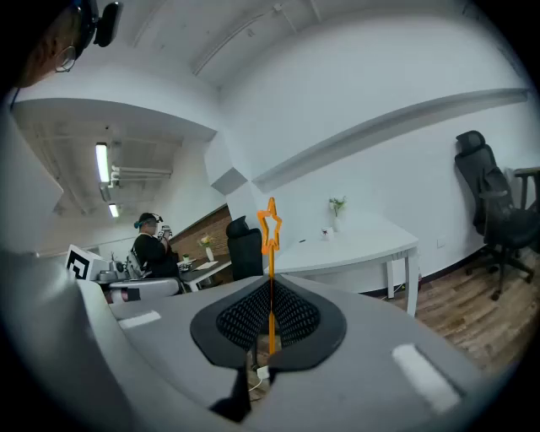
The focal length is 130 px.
Depth to the surface at (257, 234), please.
1) 518 mm 2) 260 mm 3) 1033 mm 4) 2060 mm
3)
what's the real distance the surface at (193, 154) to the surface at (264, 110)
1) 3034 mm 2) 1497 mm 3) 6150 mm 4) 12463 mm
2)
How far into the scene is the surface at (193, 154), counting from the camera?
1) 479 mm 2) 1869 mm 3) 946 mm 4) 242 mm
2)
Is the surface at (232, 115) more remote from the camera than the surface at (264, 110)?
1) No 2) Yes
2)
